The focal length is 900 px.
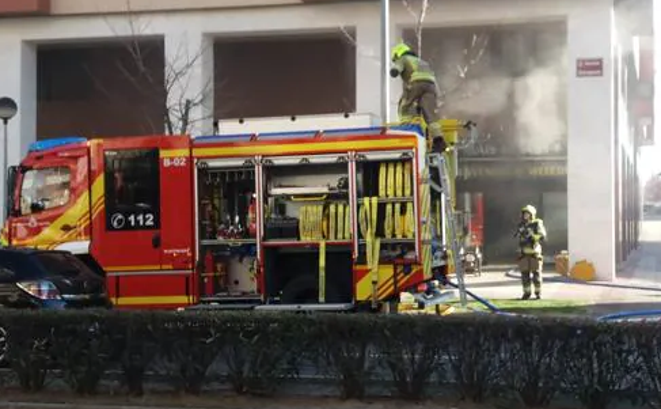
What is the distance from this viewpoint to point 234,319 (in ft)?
24.1

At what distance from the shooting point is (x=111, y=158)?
12.4 metres

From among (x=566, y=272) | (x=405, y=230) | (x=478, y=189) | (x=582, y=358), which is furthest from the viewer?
(x=478, y=189)

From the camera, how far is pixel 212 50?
67.1 ft

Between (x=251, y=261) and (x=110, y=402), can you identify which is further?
(x=251, y=261)

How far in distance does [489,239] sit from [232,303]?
12855mm

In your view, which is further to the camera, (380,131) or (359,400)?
(380,131)

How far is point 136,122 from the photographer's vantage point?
24.8 m

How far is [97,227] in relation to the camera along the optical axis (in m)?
12.3

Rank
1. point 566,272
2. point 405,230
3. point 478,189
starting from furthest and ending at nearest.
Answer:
point 478,189 → point 566,272 → point 405,230

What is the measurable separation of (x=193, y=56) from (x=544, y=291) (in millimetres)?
9060

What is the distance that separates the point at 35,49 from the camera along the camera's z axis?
21.7m

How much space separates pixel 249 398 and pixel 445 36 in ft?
50.9

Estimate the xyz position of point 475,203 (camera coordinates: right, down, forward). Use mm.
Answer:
(3750, -35, 23323)

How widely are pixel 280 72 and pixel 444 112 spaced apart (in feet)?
16.2

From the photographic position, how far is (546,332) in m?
6.77

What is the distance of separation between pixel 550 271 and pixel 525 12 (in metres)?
6.11

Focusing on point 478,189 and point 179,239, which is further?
point 478,189

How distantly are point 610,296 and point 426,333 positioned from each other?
32.4ft

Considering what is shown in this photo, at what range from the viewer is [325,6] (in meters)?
19.5

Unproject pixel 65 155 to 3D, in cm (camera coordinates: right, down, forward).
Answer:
(-369, -68, 1262)

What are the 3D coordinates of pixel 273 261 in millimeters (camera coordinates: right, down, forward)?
(-743, 742, 11805)

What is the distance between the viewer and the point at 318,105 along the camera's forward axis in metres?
23.9
